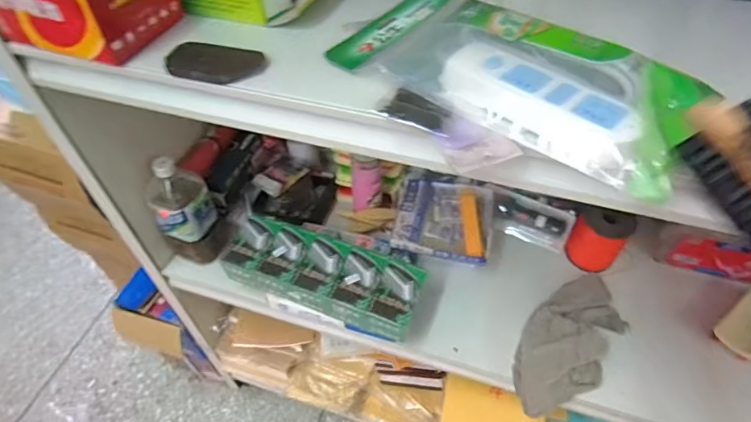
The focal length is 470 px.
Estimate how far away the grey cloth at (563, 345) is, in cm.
73.0
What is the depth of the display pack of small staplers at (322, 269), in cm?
77.4
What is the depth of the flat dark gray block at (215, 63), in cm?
47.9
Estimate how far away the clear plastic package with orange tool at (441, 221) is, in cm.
82.5
